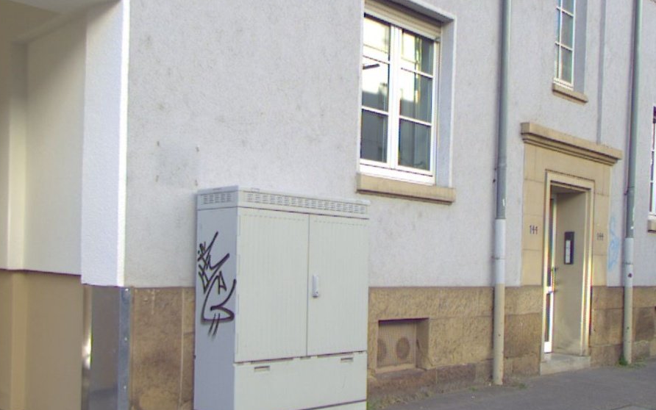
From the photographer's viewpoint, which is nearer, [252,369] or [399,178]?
[252,369]

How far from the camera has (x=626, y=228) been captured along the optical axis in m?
10.9

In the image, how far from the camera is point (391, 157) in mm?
7475

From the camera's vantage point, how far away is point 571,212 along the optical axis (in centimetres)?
1033

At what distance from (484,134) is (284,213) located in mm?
3651

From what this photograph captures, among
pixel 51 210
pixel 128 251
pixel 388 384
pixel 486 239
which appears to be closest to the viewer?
pixel 128 251

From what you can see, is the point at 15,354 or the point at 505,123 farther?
the point at 505,123

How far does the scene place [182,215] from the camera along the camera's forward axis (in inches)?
214

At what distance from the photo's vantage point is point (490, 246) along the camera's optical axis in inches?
329

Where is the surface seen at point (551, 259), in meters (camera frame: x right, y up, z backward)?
(3.16, -0.75, -10.45)

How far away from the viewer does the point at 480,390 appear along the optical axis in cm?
763

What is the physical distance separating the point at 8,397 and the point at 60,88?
260cm

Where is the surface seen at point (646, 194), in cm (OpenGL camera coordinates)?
(488, 13, -1149)

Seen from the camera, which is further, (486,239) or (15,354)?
(486,239)

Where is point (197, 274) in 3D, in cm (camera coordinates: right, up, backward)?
(-98, -51, -546)

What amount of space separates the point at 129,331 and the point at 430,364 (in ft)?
11.8

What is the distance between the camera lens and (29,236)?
609 centimetres

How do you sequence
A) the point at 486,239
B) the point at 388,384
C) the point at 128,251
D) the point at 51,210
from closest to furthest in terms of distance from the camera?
the point at 128,251
the point at 51,210
the point at 388,384
the point at 486,239

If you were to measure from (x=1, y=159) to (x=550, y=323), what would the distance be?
24.6 feet

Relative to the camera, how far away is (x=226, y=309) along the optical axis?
16.9 ft

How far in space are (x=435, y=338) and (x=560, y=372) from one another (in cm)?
256

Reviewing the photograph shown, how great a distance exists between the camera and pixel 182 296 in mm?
5326

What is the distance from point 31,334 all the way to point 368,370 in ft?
10.0
